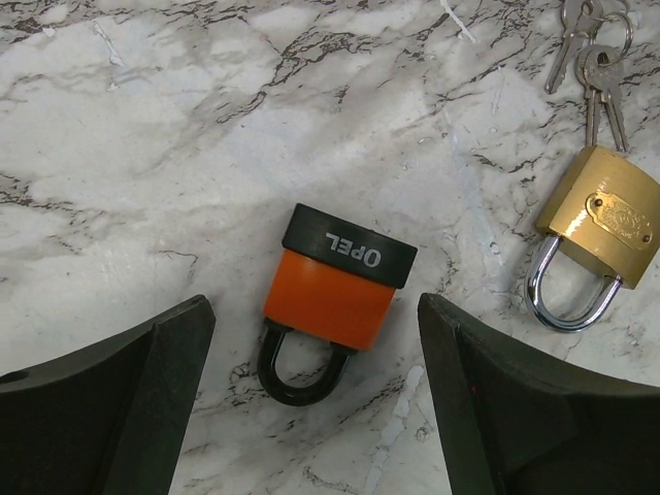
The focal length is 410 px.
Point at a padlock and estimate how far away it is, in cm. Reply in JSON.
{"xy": [599, 219], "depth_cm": 15.5}
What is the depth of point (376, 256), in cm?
13.6
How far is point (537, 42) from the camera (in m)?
0.166
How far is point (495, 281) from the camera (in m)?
0.169
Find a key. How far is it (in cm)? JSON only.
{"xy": [579, 25], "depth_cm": 16.8}
